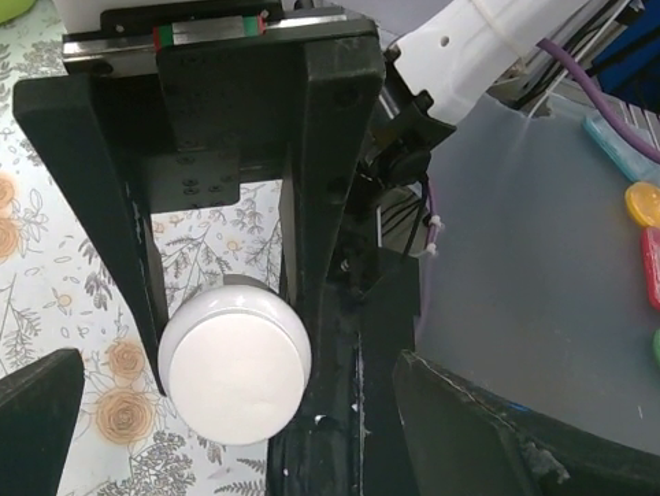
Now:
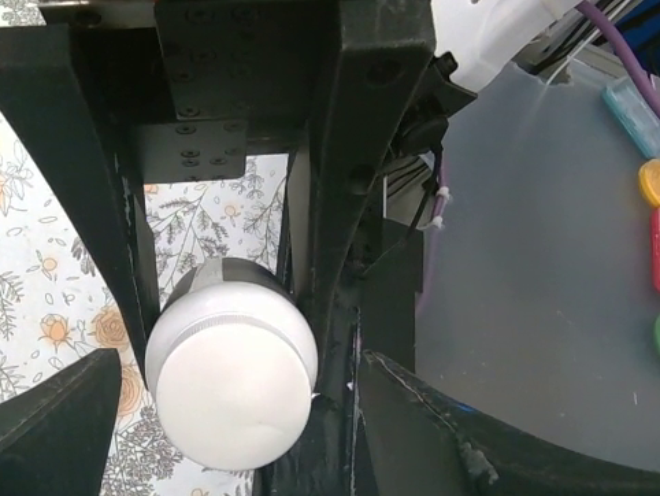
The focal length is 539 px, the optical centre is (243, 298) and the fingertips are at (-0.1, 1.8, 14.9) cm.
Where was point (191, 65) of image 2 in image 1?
[187, 102]
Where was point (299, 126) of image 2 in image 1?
[283, 153]
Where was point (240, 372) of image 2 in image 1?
[240, 356]
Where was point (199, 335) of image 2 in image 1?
[202, 326]
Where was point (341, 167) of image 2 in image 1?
[319, 181]
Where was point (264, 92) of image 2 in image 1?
[246, 124]
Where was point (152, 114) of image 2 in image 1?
[157, 148]
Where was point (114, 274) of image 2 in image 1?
[128, 285]
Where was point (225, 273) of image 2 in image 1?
[225, 281]
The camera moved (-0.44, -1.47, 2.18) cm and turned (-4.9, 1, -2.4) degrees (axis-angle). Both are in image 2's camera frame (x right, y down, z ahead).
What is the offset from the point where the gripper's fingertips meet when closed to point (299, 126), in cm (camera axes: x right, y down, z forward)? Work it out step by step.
Match in image 1: (283, 153)
Lens distortion: small
With the camera's turn undone = (283, 153) rotated by (4.9, -1, 2.4) degrees = (282, 104)
Disparity in y = 104 − 126 = -22 px
Pixels from centre = 104 − 298 = -194 px
Depth = (focal length × move down − pixels from centre × move ahead) / disparity = (539 × (-1.47) − (-194) × 2.18) / (-22) = (-792.33 − (-422.92)) / (-22) = -369.41 / (-22) = 16.8 cm
Right of the camera = (x − centre x) × depth / focal length = (299 − 243) × 16.8 / 539 = 1.7 cm
Down from the camera = (y − centre y) × depth / focal length = (126 − 298) × 16.8 / 539 = -5.4 cm
From the fingertips = (right, down, depth) − fingertips = (1.7, -5.4, 16.8) − (-0.1, 1.8, 14.9) = (1.8, -7.2, 1.9) cm
Between the fingers? no
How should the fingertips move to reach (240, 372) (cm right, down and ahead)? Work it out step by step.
Match in image 1: (240, 356)
Lens distortion: small
With the camera's turn undone = (240, 356) rotated by (4.9, -1, 2.4) degrees = (229, 309)
Disparity in y = 309 − 372 = -63 px
Pixels from centre = 309 − 298 = 11 px
Depth = (focal length × move down − pixels from centre × move ahead) / disparity = (539 × (-1.47) − 11 × 2.18) / (-63) = (-792.33 − 23.98) / (-63) = -816.31 / (-63) = 13.0 cm
Right of the camera = (x − centre x) × depth / focal length = (240 − 243) × 13.0 / 539 = -0.1 cm
Down from the camera = (y − centre y) × depth / focal length = (372 − 298) × 13.0 / 539 = 1.8 cm
From the fingertips = (right, down, depth) − fingertips = (-0.1, 1.8, 13.0) − (-0.1, 1.8, 14.9) = (0.0, 0.0, -1.9) cm
Between the fingers? maybe
